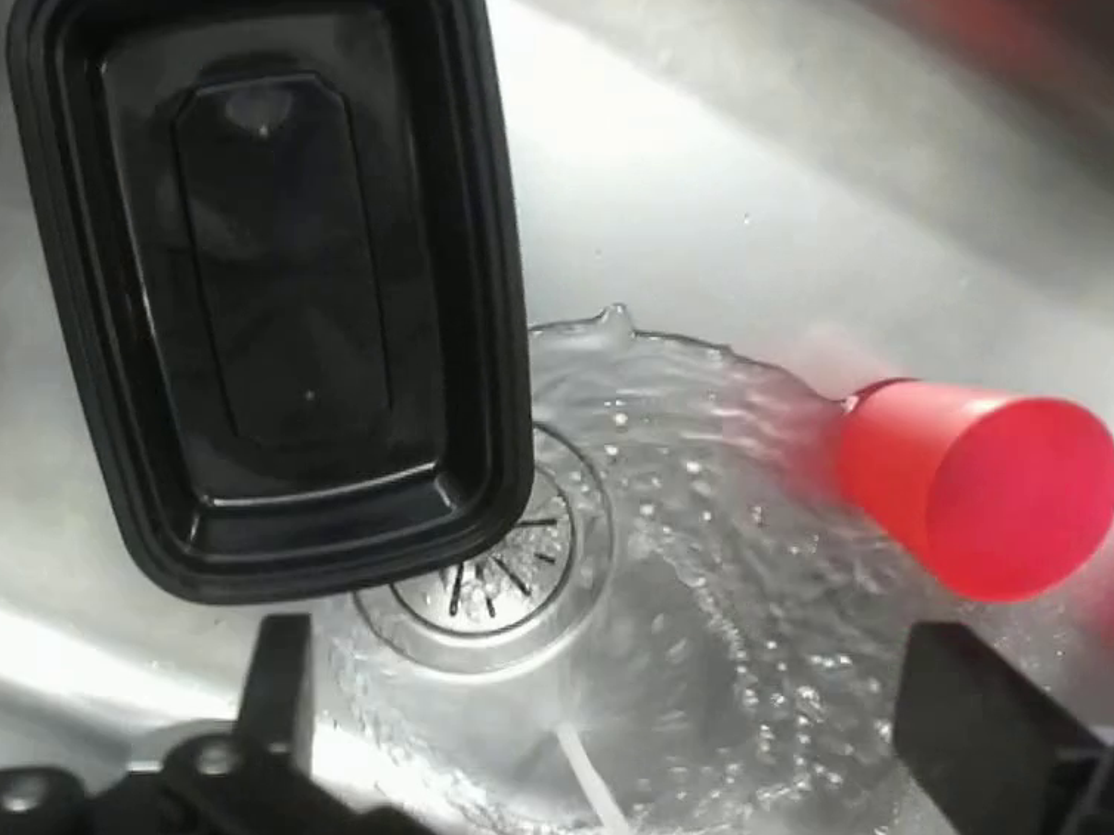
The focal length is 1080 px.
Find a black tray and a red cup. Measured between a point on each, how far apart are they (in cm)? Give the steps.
Black tray: pixel (268, 139), depth ≈ 38.1 cm
Red cup: pixel (983, 472), depth ≈ 38.3 cm
Difference across the image ≈ 27.8 cm
Depth difference = 38.3 − 38.1 = 0.2 cm
Straight-line distance = √(difference across the image² + depth difference²) = √(27.8² + 0.2²) = 27.8 cm
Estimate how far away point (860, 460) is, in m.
0.437
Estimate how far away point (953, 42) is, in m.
0.396
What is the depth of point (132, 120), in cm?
37.0
